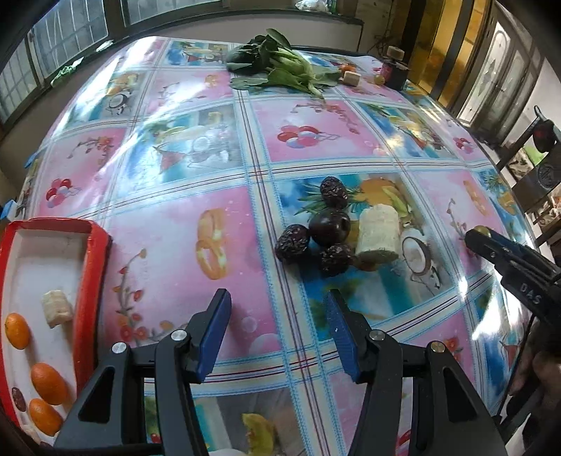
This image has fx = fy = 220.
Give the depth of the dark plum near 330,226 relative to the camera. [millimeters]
129
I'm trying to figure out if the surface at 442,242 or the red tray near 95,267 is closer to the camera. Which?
red tray near 95,267
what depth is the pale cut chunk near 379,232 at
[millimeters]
125
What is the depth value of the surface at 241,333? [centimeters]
11.8
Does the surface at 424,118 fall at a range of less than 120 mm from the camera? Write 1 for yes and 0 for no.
0
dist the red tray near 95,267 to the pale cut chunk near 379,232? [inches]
7.5
